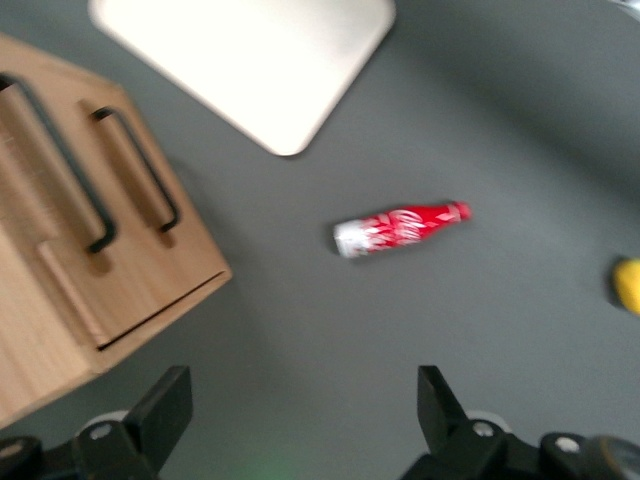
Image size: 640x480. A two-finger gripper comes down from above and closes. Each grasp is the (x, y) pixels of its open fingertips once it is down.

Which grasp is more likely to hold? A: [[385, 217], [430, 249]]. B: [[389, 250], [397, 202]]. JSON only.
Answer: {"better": "B", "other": "finger_hits_object"}

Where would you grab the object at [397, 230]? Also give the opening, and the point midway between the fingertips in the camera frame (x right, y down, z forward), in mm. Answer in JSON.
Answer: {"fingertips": [[396, 201], [406, 248]], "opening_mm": 72, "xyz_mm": [117, -23, 584]}

